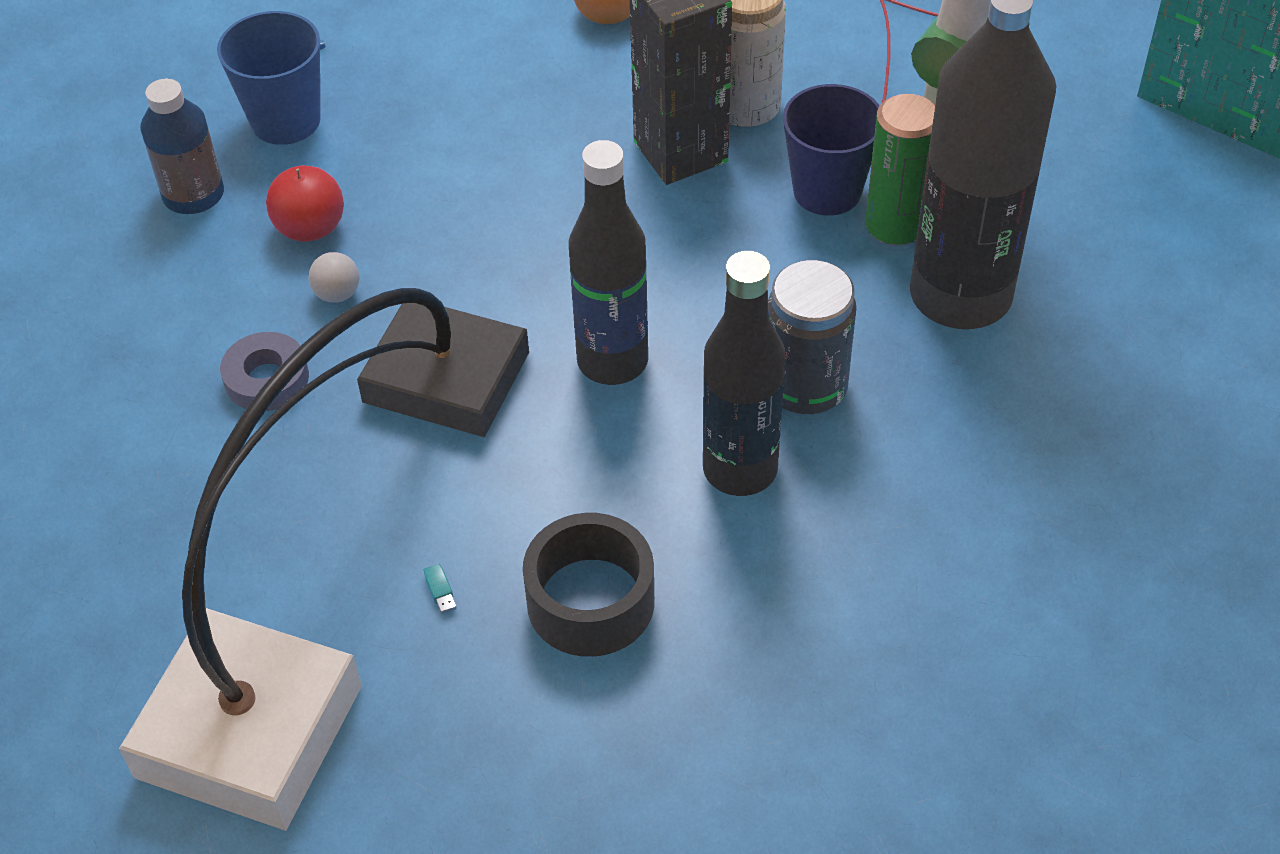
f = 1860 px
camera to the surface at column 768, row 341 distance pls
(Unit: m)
1.34 m
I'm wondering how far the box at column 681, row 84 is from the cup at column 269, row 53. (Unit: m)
0.40 m
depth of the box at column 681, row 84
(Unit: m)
1.59 m
